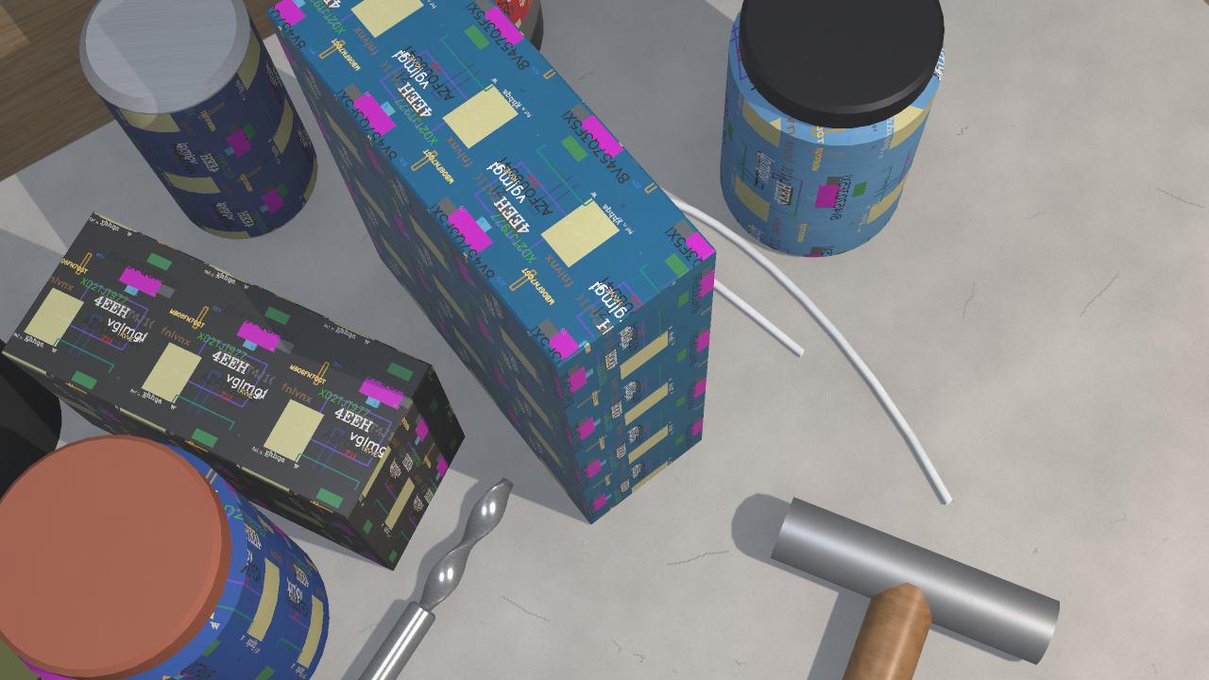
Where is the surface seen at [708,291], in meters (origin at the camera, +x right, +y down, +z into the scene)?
(0.033, -0.015, 0.449)

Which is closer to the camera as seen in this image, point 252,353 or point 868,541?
point 252,353

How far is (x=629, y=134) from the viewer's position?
66.0cm

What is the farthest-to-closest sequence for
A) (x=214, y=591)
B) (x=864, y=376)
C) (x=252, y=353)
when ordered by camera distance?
(x=864, y=376) → (x=252, y=353) → (x=214, y=591)

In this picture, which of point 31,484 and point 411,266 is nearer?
point 31,484

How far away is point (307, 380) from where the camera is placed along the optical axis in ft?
1.721

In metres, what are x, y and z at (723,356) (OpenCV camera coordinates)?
(0.051, 0.007, 0.620)

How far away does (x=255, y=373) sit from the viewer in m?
0.526

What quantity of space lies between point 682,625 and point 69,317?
0.876 ft

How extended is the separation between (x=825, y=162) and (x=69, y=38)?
26.99 inches

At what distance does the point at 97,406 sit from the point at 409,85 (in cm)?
19.8

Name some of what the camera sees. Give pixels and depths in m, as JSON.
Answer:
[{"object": "box", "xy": [243, 386], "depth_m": 0.525}]

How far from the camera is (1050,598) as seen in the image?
55.8cm

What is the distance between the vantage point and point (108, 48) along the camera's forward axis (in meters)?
0.544

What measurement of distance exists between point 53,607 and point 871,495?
0.321 meters

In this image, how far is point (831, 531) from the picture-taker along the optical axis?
56.4 centimetres

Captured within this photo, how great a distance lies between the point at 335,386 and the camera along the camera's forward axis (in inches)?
20.60

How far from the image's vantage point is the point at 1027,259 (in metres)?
0.630
